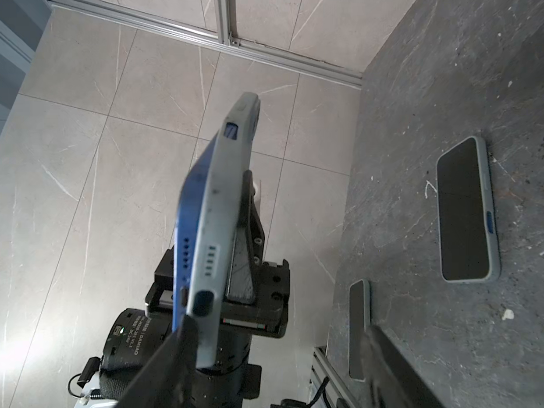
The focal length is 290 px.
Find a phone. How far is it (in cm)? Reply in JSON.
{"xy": [470, 263], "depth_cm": 30.3}
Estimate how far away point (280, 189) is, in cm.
83.5
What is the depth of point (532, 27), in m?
0.299
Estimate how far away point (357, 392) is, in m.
0.494
